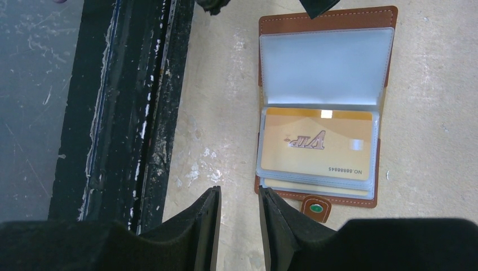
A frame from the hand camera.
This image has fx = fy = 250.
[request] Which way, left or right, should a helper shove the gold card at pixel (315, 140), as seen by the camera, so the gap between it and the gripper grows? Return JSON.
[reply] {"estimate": "right"}
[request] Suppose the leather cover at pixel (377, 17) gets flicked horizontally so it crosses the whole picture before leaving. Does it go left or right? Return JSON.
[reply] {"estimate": "left"}
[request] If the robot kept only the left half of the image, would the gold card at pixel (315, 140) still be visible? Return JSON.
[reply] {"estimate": "no"}
